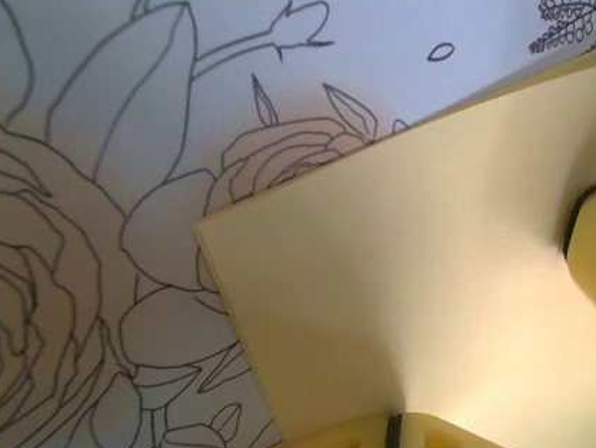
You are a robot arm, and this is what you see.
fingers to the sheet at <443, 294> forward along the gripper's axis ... 0.6cm
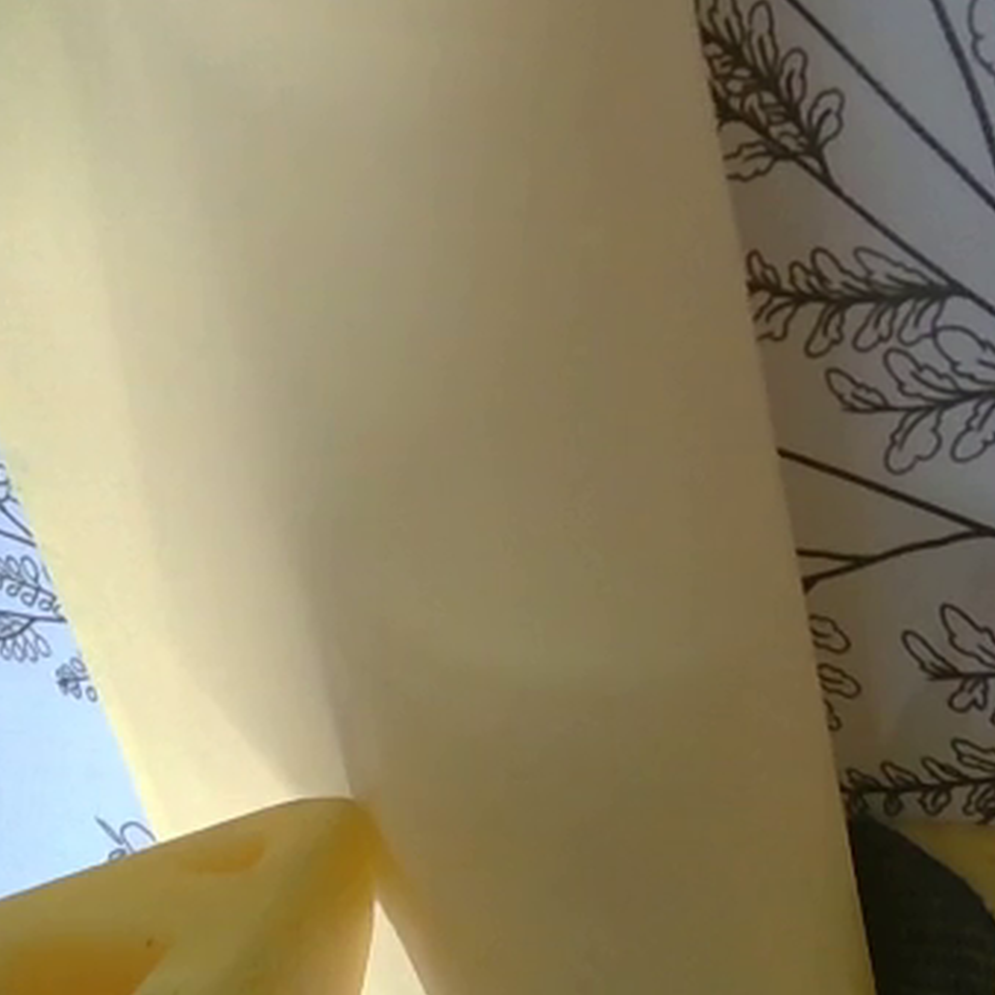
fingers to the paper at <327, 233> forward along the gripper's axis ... 0.8cm
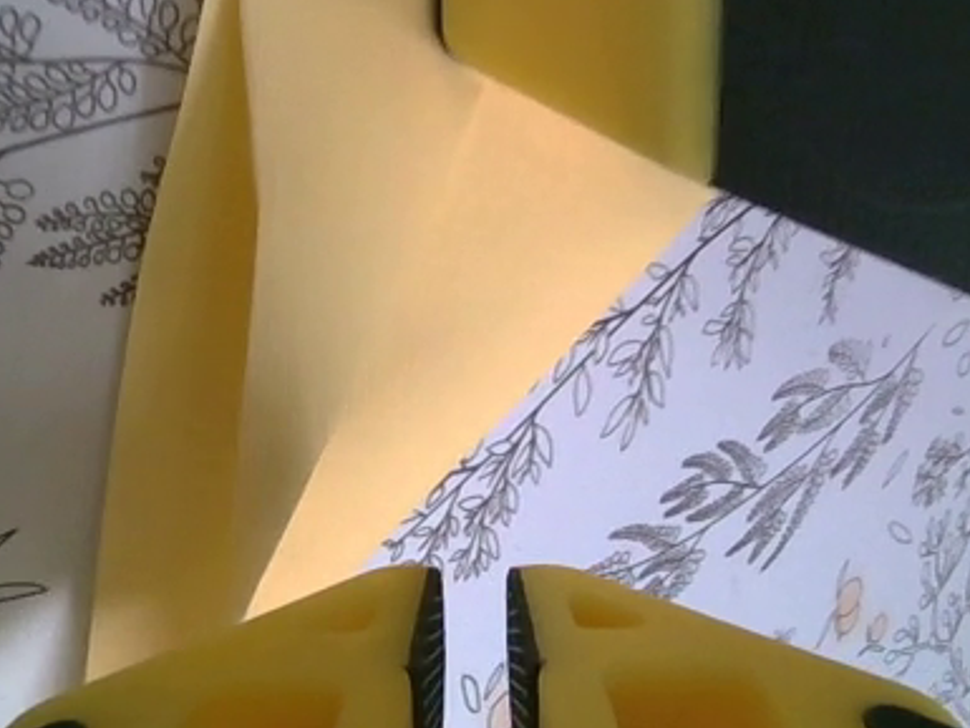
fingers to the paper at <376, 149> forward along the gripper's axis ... 3.8cm
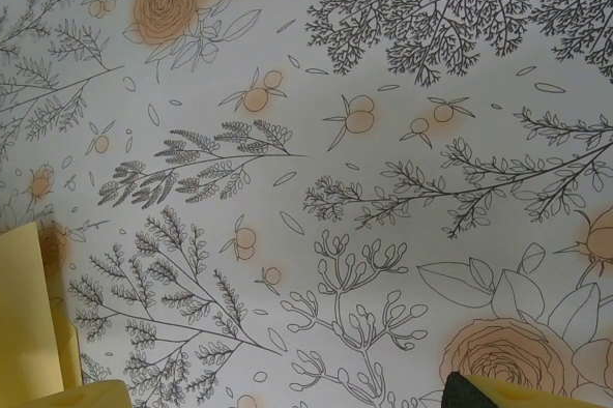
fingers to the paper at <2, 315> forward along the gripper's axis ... 10.9cm
